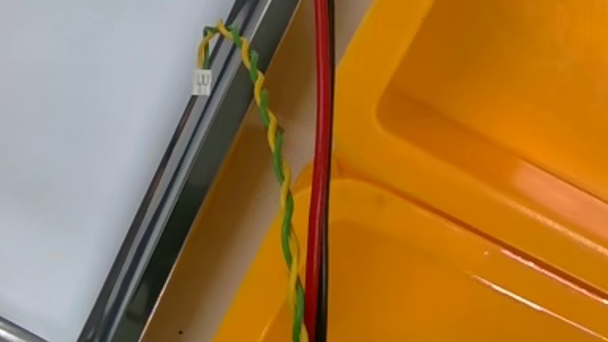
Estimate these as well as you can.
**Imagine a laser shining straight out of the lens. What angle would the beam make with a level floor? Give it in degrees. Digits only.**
72

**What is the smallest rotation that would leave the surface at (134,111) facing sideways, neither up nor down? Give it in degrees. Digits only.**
90

